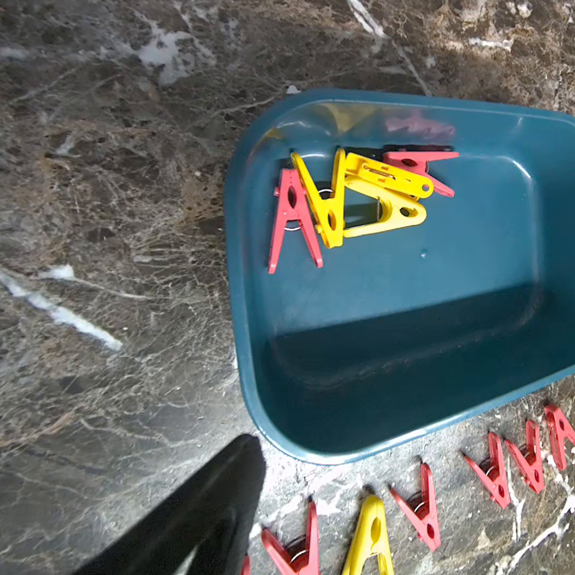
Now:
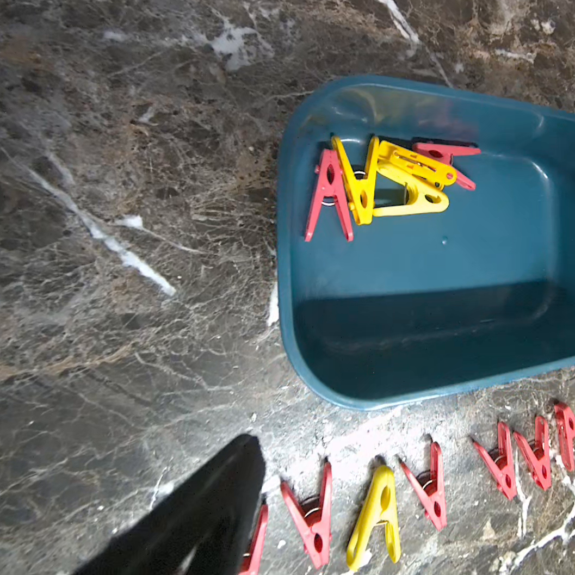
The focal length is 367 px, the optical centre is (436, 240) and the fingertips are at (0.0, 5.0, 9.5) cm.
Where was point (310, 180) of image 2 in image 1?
[270, 204]
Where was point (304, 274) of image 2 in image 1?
[270, 309]
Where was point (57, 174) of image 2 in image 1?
out of view
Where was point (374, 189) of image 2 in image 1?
[343, 207]
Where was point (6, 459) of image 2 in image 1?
out of view
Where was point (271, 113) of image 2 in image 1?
[218, 131]
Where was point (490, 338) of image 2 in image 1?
[478, 352]
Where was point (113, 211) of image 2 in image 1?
[35, 263]
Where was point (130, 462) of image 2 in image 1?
[87, 537]
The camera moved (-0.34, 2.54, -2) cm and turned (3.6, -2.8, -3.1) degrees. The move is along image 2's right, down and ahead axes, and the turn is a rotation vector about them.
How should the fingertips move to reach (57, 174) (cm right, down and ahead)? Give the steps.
In image 1: out of view, so can't triangulate
Estimated depth ≈ 18.5 cm
Right of the camera ≈ -19.2 cm
Down from the camera ≈ -3.1 cm
Offset = (right, down, depth) - fingertips = (-19.2, -3.1, 18.5) - (0.0, 5.0, 9.5) = (-19.2, -8.1, 9.0) cm
Between the fingers? no
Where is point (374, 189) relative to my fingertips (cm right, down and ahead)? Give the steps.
In image 1: (343, 207)
Lens distortion: small
Corrected for the turn = (343, 207) rotated by (-3.6, 2.8, 3.1) degrees = (363, 226)
Shift in y = 226 - 189 = 37 px
Pixels from centre = 226 - 240 = -14 px
Depth = (focal length × move down - pixels from centre × move ahead) / shift = (367 × 2.54 - (-14) × (-2)) / 37 = (932.18 - 28) / 37 = 904.18 / 37 = 24.4 cm
Right of the camera ≈ -4.1 cm
Down from the camera ≈ -3.1 cm
Offset = (right, down, depth) - fingertips = (-4.1, -3.1, 24.4) - (0.0, 5.0, 9.5) = (-4.1, -8.1, 14.9) cm
Between the fingers? no
